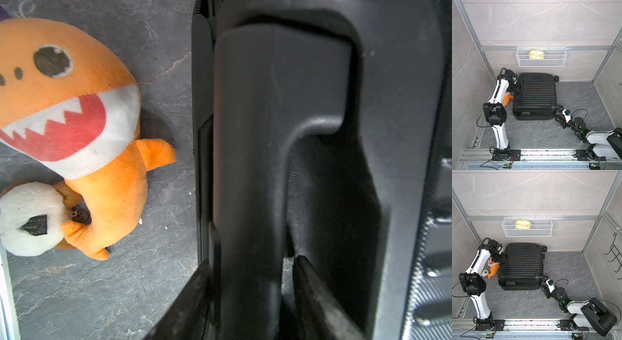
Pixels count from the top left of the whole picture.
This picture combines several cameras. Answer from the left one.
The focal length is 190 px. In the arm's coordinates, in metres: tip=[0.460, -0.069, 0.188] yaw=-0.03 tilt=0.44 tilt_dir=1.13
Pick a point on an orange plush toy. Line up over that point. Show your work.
Orange plush toy: at (72, 118)
Spot straight below the gripper: (232, 194)
Offset right in the picture ≈ -0.127 m
Offset up in the picture ≈ 0.080 m
Picture right, in the arm's axes = (cos(yaw), sin(yaw)) = (cos(-0.03), sin(-0.03)) = (1.000, -0.030)
Picture up, in the arm's axes = (-sin(yaw), cos(yaw)) = (0.030, 1.000)
Move = offset right · picture right + offset up · picture up = -0.127 · (1.000, -0.030) + 0.080 · (0.030, 1.000) = (-0.125, 0.084) m
New position = tip + move = (0.460, -0.069) + (-0.125, 0.084) = (0.335, 0.015) m
Length of the move = √((-0.125)² + 0.084²) = 0.151 m
Lined up already (within 0.02 m)? 0.151 ≥ 0.02, so no
